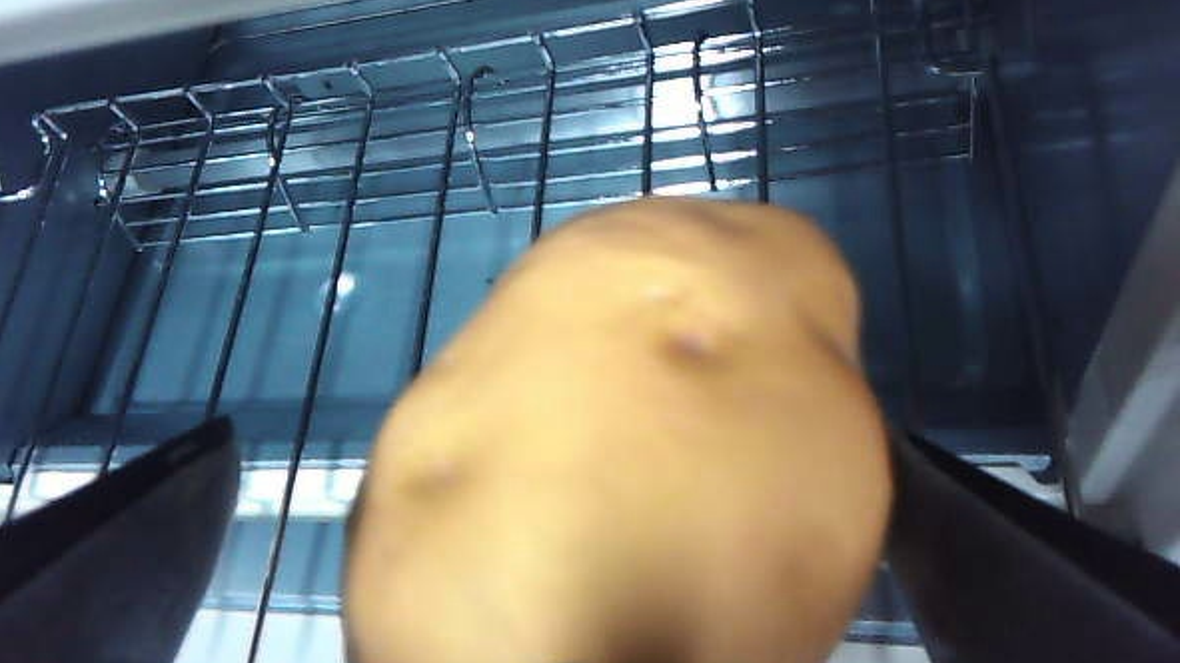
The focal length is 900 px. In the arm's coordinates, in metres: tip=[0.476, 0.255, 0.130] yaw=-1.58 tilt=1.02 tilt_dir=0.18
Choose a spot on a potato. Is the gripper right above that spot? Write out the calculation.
Potato: pixel (621, 472)
Spot straight below the gripper: (556, 440)
Error right in the picture ≈ 0.019 m
Error up in the picture ≈ -0.023 m
Picture right, in the arm's axes = (cos(yaw), sin(yaw)) = (cos(-1.58), sin(-1.58)) = (-0.009, -1.000)
Picture up, in the arm's axes = (-sin(yaw), cos(yaw)) = (1.000, -0.009)
Move = error right × picture right + error up × picture up = 0.019 × (-0.009, -1.000) + (-0.023) × (1.000, -0.009) = (-0.023, -0.019) m
Goal = tip + move = (0.476, 0.255) + (-0.023, -0.019) = (0.453, 0.236) m
Distance to move = √((-0.023)² + (-0.019)²) = 0.030 m
Lined up (within 0.02 m)? 0.030 ≥ 0.02, so no
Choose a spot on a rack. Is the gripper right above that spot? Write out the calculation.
Rack: pixel (404, 190)
Spot straight below the gripper: (556, 440)
Error right in the picture ≈ -0.076 m
Error up in the picture ≈ 0.133 m
Picture right, in the arm's axes = (cos(yaw), sin(yaw)) = (cos(-1.58), sin(-1.58)) = (-0.009, -1.000)
Picture up, in the arm's axes = (-sin(yaw), cos(yaw)) = (1.000, -0.009)
Move = error right × picture right + error up × picture up = -0.076 × (-0.009, -1.000) + 0.133 × (1.000, -0.009) = (0.134, 0.075) m
Goal = tip + move = (0.476, 0.255) + (0.134, 0.075) = (0.610, 0.330) m
Distance to move = √(0.134² + 0.075²) = 0.154 m
Lined up (within 0.02 m)? 0.154 ≥ 0.02, so no
